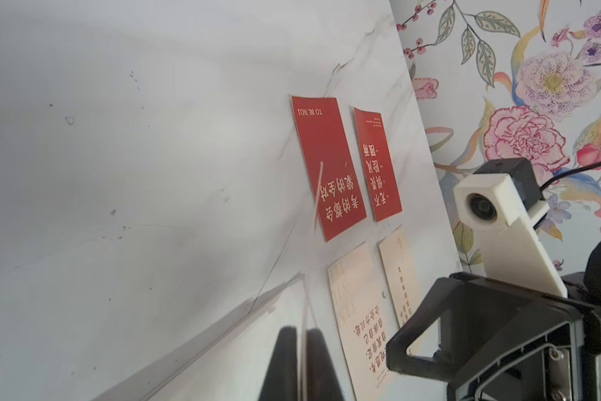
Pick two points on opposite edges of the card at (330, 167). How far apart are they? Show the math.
Actual size ≈ 14.2 cm
Edges: (313, 98), (346, 229)
Apparent size = √((346 − 313)² + (229 − 98)²) = 135 px
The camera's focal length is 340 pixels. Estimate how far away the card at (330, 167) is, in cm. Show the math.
Depth = focal length × actual size ÷ apparent size = 340 × 14.2 ÷ 135 = 35.8 cm
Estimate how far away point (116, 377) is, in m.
0.173
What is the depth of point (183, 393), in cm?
19.2
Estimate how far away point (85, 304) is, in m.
0.169
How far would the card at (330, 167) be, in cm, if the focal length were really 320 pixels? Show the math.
Depth = focal length × actual size ÷ apparent size = 320 × 14.2 ÷ 135 = 33.7 cm
